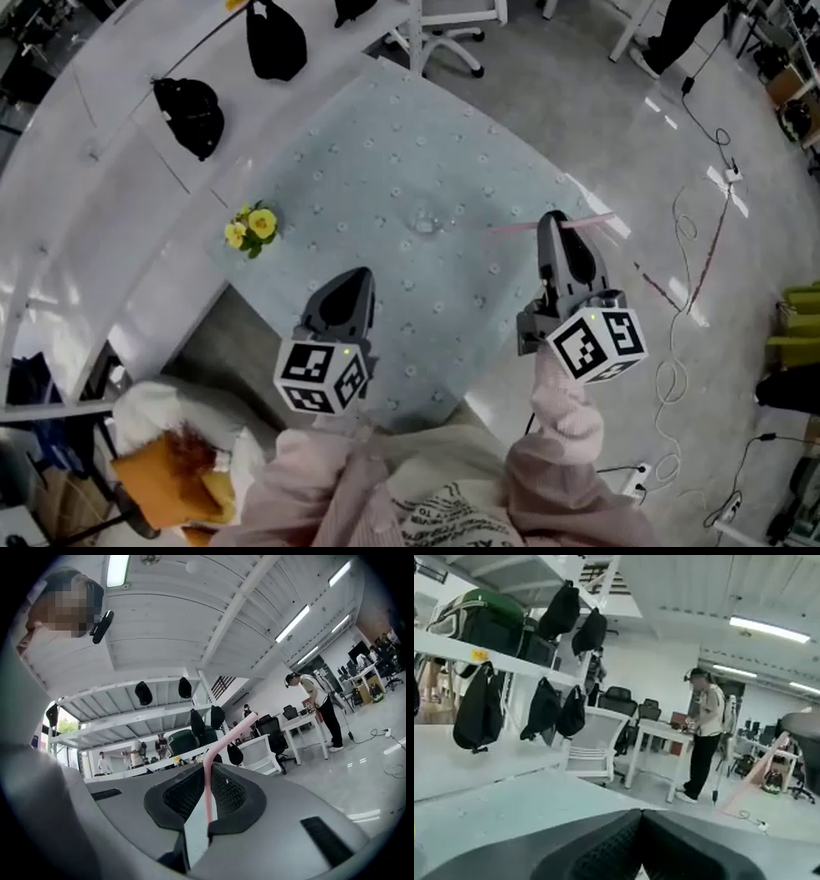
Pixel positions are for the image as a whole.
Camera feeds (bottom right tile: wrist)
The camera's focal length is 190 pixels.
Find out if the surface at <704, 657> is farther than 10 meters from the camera No.
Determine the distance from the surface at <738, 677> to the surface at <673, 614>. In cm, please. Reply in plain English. Straight-line distance, the surface at <738, 677> to the surface at <673, 614>: 253 centimeters.
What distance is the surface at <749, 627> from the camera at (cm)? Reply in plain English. The surface at <749, 627> appears at a camera distance of 235 centimeters.
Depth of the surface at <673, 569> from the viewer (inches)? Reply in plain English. From where the picture was taken, the surface at <673, 569> is about 91 inches away.
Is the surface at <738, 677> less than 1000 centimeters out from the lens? Yes.
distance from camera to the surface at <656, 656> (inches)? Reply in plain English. The camera sees the surface at <656, 656> at a depth of 184 inches.
